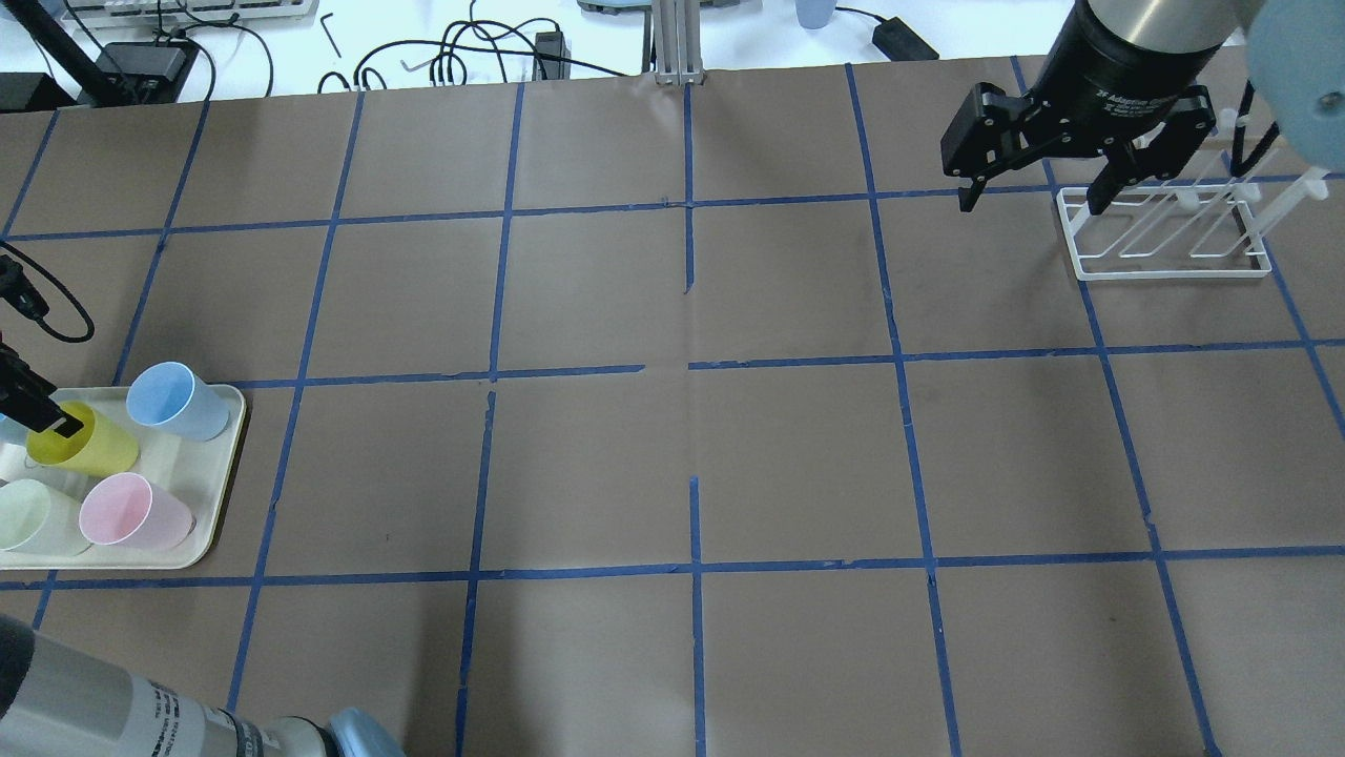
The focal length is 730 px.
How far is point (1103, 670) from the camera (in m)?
0.724
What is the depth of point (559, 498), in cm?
82.7
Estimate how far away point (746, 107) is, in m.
1.044
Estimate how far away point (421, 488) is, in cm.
83.8
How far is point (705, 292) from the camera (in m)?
0.925
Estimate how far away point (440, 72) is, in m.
1.174
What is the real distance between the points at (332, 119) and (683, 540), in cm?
81.4
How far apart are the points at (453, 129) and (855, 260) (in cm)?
60.0
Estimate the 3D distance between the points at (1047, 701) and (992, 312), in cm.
43.3
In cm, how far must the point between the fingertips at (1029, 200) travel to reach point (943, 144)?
9.7
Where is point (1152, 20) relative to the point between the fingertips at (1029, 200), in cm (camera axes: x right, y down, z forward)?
-3.0, -4.1, -18.5
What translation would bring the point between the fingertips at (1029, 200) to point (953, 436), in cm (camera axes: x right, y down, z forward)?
5.6, 19.7, 29.4
